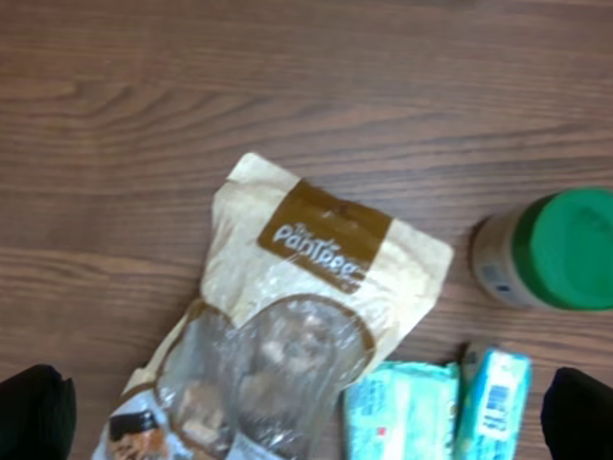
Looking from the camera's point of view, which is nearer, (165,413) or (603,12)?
(165,413)

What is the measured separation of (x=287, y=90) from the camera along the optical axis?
0.34 meters

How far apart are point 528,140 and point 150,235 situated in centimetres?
28.0

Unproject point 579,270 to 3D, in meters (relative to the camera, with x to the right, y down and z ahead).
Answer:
(0.143, 0.021, 0.248)

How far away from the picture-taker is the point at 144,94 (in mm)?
336

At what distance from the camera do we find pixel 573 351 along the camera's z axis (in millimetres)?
327

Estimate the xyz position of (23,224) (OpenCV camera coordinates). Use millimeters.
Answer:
(-198, -4, 319)

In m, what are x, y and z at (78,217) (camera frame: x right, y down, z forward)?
(-0.160, -0.009, 0.322)

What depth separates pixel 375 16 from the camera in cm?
35.2

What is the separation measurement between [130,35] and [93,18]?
3.2 cm

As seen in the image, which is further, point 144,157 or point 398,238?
point 144,157

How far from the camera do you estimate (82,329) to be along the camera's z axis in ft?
1.03

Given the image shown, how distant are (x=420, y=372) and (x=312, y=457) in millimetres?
85

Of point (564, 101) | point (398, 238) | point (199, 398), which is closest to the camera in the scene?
point (199, 398)

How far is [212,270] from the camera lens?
11.35 inches

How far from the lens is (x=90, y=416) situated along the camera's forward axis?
306 millimetres

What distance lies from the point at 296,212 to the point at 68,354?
0.18 meters

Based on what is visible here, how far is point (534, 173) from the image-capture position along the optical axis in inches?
13.48

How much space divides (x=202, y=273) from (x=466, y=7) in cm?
27.8

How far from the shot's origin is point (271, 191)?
314 mm

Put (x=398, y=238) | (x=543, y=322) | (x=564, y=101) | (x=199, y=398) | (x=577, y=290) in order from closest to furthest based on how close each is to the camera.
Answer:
(x=577, y=290) < (x=199, y=398) < (x=398, y=238) < (x=543, y=322) < (x=564, y=101)

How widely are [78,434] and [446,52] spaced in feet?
1.23

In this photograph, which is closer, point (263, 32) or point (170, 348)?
point (170, 348)
